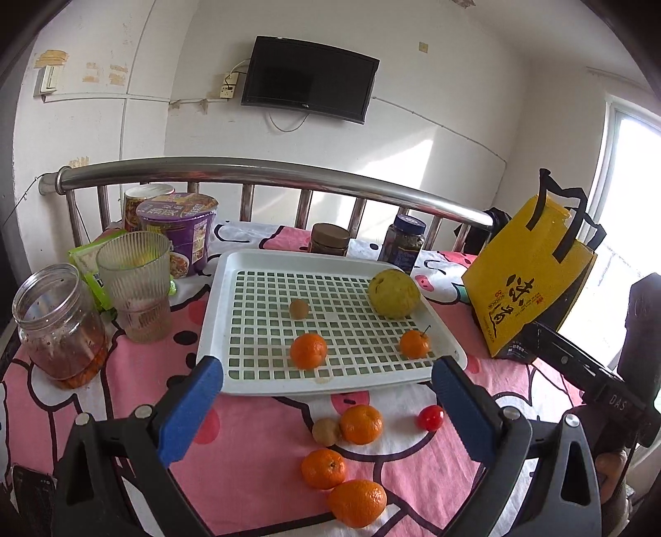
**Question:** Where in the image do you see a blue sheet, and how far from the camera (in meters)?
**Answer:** no blue sheet in this image

**Question:** Any yellow paper bag in view? Write 1 for yes and 0 for no.
**Answer:** 1

**Question:** In the actual world, the steel rail near (x=264, y=174) is how far from pixel (x=521, y=345) in meters? Digits only.
**Answer:** 0.629

